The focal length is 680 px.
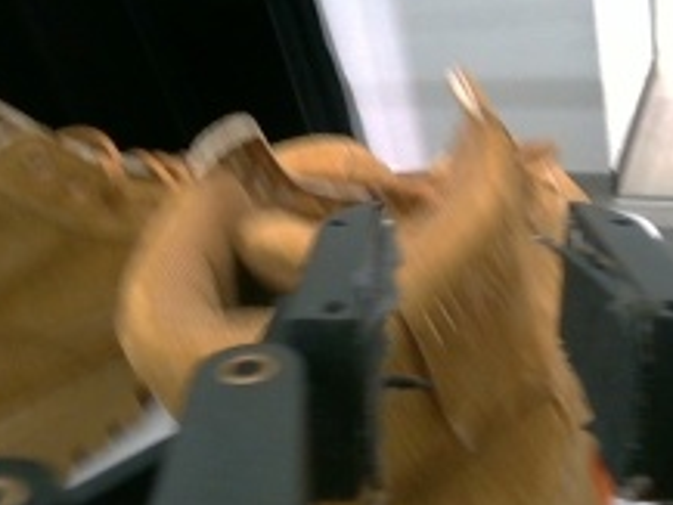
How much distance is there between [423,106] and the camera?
181.5 cm

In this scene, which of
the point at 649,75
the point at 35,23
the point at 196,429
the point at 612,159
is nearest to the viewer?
the point at 196,429

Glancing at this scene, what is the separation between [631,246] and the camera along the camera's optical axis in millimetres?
89

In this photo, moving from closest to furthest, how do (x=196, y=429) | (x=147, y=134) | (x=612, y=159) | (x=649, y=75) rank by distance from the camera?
(x=196, y=429) < (x=147, y=134) < (x=612, y=159) < (x=649, y=75)

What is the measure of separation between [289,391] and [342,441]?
17 mm

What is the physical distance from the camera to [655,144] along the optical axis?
1.835 metres

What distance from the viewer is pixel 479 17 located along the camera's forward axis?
159.0cm

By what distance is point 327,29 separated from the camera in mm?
1534

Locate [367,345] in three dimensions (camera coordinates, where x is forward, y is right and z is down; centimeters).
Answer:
(8.2, 0.4, 1.1)

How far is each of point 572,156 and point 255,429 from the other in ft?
5.855

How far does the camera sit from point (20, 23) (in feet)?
4.315

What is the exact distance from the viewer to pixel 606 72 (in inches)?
61.89

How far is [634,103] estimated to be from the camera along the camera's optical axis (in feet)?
6.156

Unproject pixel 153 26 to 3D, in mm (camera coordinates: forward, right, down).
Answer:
(1436, -376, -474)

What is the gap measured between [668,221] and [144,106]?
4.098ft

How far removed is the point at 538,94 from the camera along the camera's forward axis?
1.647m

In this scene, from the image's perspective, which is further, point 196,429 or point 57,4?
point 57,4

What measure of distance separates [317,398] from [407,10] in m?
1.709

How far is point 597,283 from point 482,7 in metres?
1.632

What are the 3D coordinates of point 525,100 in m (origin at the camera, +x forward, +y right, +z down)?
(1.673, 0.488, -0.391)

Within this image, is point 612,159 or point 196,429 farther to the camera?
point 612,159

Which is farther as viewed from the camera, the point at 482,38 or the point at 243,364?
the point at 482,38

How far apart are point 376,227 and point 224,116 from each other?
153.9cm
